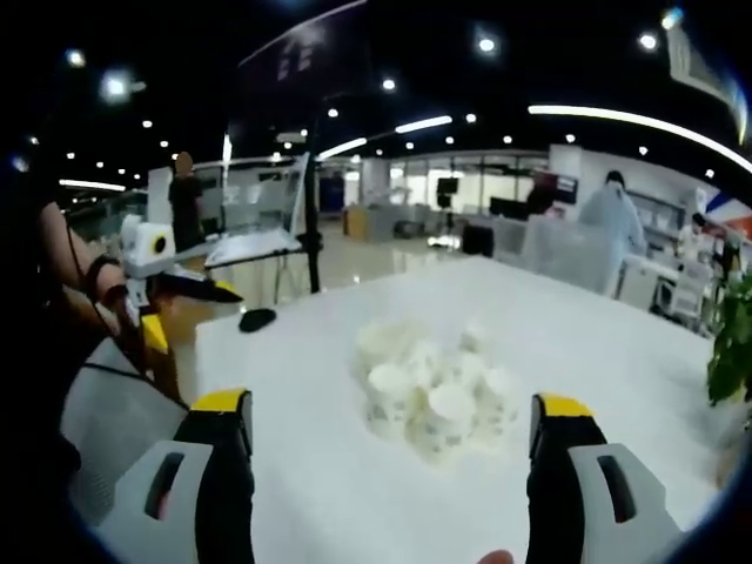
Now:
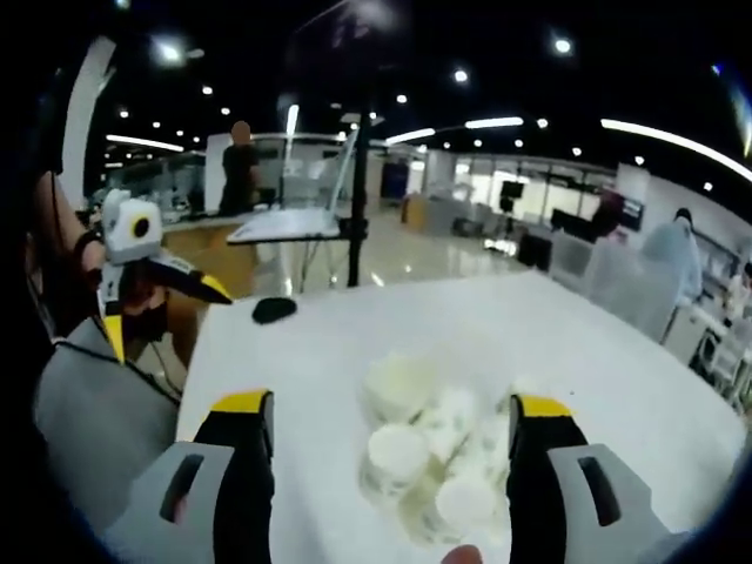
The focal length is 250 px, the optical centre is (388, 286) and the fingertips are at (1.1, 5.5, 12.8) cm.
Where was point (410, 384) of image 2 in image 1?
[391, 339]
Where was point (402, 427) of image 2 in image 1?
[391, 365]
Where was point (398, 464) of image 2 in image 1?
[396, 387]
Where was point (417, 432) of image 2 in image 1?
[403, 367]
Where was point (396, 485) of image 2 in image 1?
[398, 407]
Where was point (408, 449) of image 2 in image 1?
[400, 380]
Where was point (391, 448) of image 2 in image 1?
[388, 378]
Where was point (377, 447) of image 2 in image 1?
[378, 378]
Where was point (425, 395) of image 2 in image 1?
[404, 345]
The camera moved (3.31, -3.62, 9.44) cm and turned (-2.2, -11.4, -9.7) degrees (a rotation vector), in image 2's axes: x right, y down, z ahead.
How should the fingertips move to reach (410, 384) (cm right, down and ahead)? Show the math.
Same point in image 1: (391, 339)
Lens distortion: too large to triangulate
Estimated depth ≈ 24.8 cm
Right of the camera ≈ 2.3 cm
Down from the camera ≈ 10.4 cm
From the fingertips = (right, down, depth) - fingertips = (2.3, 10.4, 24.8) - (1.1, 5.5, 12.8) = (1.2, 4.9, 12.0) cm
Between the fingers? no
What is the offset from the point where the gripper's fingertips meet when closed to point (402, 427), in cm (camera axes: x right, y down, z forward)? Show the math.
Same point in image 1: (391, 365)
Lens distortion: too large to triangulate
Estimated depth ≈ 19.4 cm
Right of the camera ≈ 1.2 cm
Down from the camera ≈ 12.3 cm
From the fingertips = (right, down, depth) - fingertips = (1.2, 12.3, 19.4) - (1.1, 5.5, 12.8) = (0.1, 6.8, 6.6) cm
Between the fingers? no
